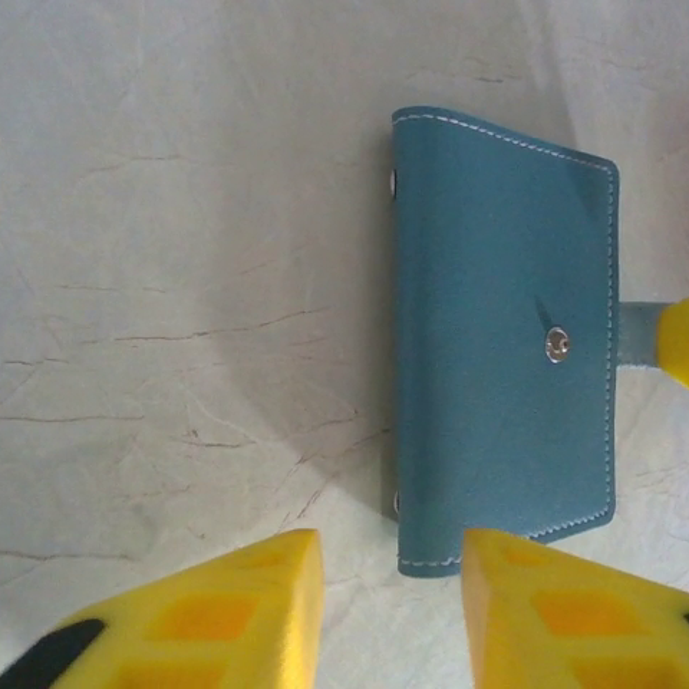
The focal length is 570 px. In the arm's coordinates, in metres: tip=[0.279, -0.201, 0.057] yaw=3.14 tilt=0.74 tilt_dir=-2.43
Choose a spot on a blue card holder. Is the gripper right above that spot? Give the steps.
Blue card holder: pixel (507, 214)
Going straight down, the gripper lands at: (291, 507)
Gap right in the image ~ 0.048 m
Gap up in the image ~ 0.067 m
Image right, in the arm's axes = (cos(yaw), sin(yaw)) = (cos(3.14), sin(3.14)) = (-1.000, 0.002)
Image up, in the arm's axes = (-sin(yaw), cos(yaw)) = (-0.002, -1.000)
Move = gap right * image right + gap up * image up = 0.048 * (-1.000, 0.002) + 0.067 * (-0.002, -1.000) = (-0.048, -0.067) m
Goal = tip + move = (0.279, -0.201) + (-0.048, -0.067) = (0.231, -0.268) m
Length of the move = sqrt((-0.048)**2 + (-0.067)**2) = 0.082 m
Lined up (within 0.02 m)? 0.082 >= 0.02, so no
